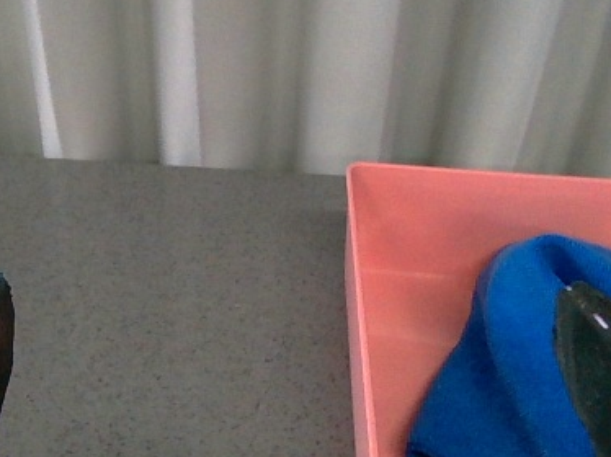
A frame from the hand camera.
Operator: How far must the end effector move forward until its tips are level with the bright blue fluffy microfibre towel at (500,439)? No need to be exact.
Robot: 0.18 m.
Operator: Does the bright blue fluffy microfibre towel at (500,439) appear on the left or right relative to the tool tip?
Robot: Right.
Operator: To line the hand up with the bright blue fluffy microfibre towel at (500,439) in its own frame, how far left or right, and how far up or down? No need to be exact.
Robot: Right 0.16 m, then down 0.28 m.
